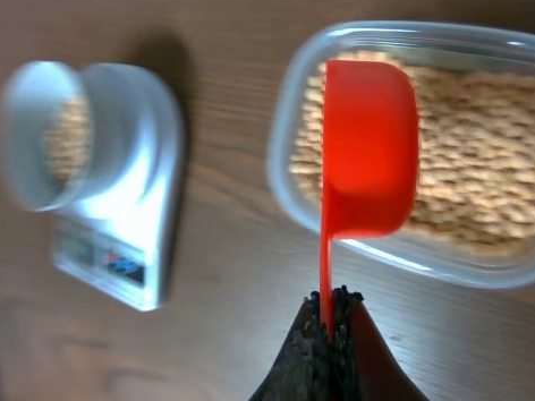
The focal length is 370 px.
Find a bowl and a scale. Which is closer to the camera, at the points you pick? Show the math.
Bowl: pixel (457, 48), depth ≈ 17.8 cm
Scale: pixel (112, 208), depth ≈ 33.2 cm
Compare the depths: 17.8 < 33.2
Answer: bowl
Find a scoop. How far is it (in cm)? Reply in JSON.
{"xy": [382, 138], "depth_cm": 10.0}
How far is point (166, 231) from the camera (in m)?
0.334
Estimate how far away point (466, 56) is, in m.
0.180
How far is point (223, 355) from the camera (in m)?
0.324
